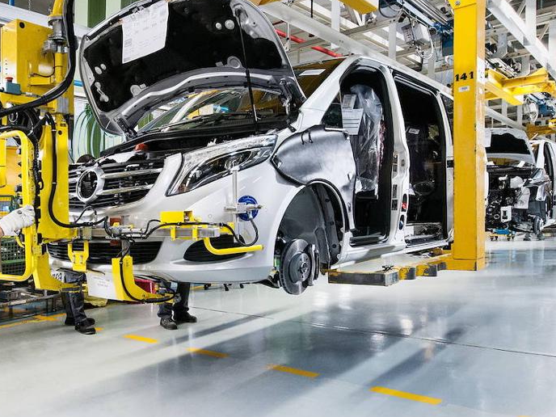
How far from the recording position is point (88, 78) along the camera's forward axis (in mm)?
3969

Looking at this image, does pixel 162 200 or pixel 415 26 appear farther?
pixel 415 26

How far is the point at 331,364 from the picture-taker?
3845mm

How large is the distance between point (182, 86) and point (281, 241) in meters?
1.54

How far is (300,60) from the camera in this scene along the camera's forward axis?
1122 cm

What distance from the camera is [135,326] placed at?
4.98 metres

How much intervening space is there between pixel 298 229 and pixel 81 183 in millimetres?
1377

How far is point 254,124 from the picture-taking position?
10.9 ft

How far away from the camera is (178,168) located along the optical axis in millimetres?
2840

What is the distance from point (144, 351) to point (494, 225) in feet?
24.2

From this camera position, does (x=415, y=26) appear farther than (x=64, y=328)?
Yes

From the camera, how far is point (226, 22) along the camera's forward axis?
340 centimetres

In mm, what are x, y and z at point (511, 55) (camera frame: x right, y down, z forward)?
(4590, -3045, 11404)

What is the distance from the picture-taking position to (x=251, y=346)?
4332 mm

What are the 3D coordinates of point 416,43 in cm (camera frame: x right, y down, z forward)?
(164, -200, 678)

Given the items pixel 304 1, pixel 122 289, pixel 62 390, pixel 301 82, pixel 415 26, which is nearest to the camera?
pixel 122 289

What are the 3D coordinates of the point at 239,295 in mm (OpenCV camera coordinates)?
(-514, 1129, 6860)

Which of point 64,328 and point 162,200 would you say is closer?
point 162,200

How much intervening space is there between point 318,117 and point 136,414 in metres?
2.10

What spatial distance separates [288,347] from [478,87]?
2602 millimetres

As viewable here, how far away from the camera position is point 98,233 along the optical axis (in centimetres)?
276

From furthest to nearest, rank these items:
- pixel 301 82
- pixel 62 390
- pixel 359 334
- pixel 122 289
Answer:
pixel 359 334
pixel 301 82
pixel 62 390
pixel 122 289

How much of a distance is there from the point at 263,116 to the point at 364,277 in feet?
4.13
